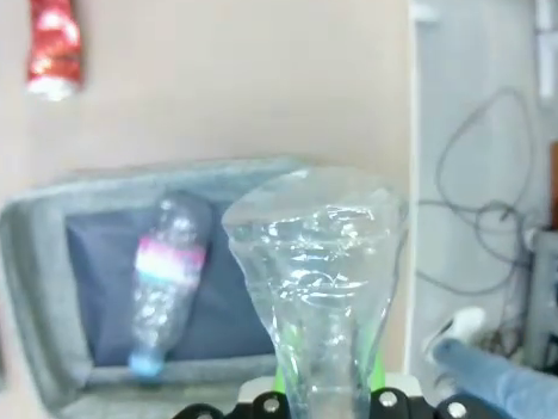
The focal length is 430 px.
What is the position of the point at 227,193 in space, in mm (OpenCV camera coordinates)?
(-47, -14, 395)

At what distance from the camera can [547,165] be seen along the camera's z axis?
141.0cm

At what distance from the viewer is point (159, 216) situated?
396 millimetres

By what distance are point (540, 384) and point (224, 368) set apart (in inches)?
33.36

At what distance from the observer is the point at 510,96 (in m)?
1.36

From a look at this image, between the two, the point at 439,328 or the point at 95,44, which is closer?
the point at 95,44

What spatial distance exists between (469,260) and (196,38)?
131.2cm

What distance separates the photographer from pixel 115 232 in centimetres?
39.4

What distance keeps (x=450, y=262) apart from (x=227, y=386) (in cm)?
118.3

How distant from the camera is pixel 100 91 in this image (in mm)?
382

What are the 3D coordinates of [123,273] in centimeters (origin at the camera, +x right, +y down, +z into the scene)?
(-15.0, 6.0, 40.0)

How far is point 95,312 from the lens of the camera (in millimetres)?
402

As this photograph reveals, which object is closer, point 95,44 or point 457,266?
point 95,44

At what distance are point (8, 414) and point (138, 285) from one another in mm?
268

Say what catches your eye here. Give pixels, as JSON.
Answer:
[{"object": "clear plastic bag", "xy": [315, 260]}]

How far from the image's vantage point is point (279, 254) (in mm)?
111

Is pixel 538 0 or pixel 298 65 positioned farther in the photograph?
pixel 538 0

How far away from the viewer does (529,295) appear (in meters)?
1.41
